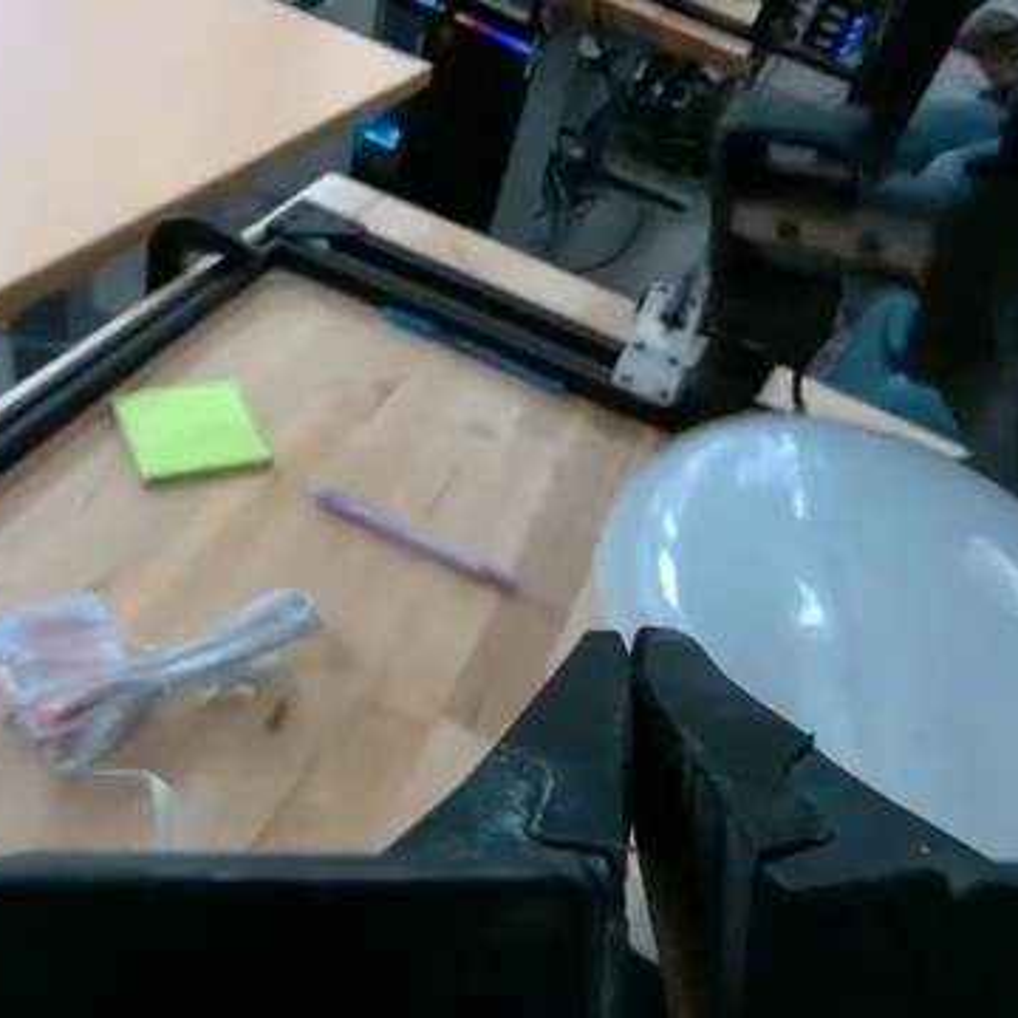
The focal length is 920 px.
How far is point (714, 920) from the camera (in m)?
0.071
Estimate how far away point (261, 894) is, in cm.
3.4
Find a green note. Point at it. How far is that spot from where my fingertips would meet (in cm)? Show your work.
Where the fingertips would meet: pixel (636, 677), depth ≈ 11.0 cm
Green note: pixel (190, 434), depth ≈ 55.3 cm
Ahead = object depth − fingertip depth = 55.3 − 11.0 = 44.3 cm
Right of the fingertips ≈ -22.8 cm
Down from the fingertips ≈ -6.9 cm
Straight-line distance = √(ahead² + right² + down²) = √(44.3² + (-22.8)² + (-6.9)²) = 50.3 cm
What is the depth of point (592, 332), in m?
0.750
